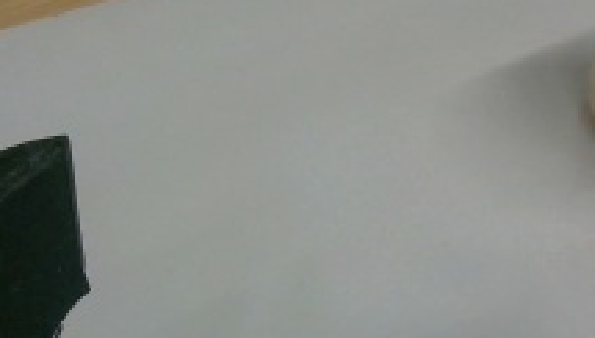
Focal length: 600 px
> Tell which is farther away: the spot at (455,137) or the spot at (247,4). Tell me briefly.
The spot at (247,4).
> Find the distance between the spot at (31,270) and the camera. Tell me briefly.
Close to 78 mm.
> what depth is the spot at (408,159) at
Tell me briefly.
It's 260 mm away.
> Looking at this photo, what's the depth of the spot at (6,78)? Tell me briefly.
317 mm, roughly.
